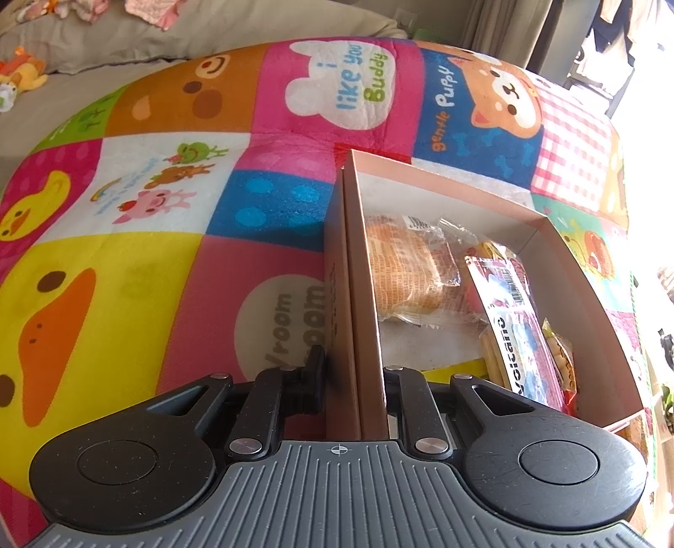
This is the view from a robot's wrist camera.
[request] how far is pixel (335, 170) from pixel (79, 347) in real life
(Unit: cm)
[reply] 26.6 cm
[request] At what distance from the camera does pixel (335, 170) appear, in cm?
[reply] 30.0 cm
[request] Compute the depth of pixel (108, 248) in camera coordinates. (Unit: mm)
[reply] 177 mm
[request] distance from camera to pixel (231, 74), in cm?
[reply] 29.4 cm
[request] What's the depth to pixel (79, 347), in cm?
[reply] 12.3 cm
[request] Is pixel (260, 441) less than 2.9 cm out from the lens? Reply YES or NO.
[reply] NO
